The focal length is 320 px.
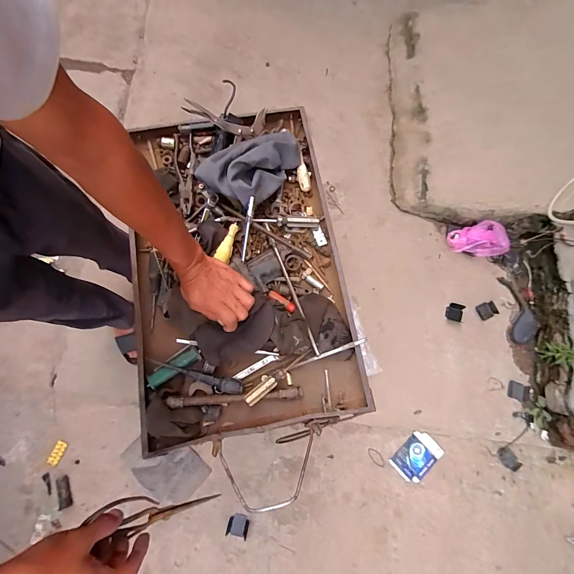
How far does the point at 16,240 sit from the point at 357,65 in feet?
5.59

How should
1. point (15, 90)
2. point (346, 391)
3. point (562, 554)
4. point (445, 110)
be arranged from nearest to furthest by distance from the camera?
point (15, 90) → point (346, 391) → point (562, 554) → point (445, 110)

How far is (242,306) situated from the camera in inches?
21.32

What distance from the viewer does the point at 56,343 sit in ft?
4.15

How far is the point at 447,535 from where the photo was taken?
115.5cm

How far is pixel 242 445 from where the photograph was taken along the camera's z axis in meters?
1.23

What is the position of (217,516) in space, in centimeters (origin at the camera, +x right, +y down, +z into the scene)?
(-25.7, 85.4, 117.1)

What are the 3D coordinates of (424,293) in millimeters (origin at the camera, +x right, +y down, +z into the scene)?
(597, 28, 1369)

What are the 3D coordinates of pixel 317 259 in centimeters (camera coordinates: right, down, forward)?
(6.3, -5.7, 65.3)

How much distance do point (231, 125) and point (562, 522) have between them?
1.73 m

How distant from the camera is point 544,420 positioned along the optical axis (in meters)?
1.23

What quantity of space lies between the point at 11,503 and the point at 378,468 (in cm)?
132.9

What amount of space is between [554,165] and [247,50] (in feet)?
5.00

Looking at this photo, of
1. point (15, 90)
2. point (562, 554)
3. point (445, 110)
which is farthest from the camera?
point (445, 110)

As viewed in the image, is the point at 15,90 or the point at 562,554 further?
the point at 562,554

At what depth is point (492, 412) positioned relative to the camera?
4.126 ft

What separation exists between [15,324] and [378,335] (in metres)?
1.46

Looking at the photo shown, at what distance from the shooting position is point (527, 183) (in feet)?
4.27

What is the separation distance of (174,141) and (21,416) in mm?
1230

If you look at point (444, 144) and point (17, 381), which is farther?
point (444, 144)

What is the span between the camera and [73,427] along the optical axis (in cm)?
120.8

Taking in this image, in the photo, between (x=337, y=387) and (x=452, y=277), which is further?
(x=452, y=277)

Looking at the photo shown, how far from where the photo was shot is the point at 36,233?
0.62m
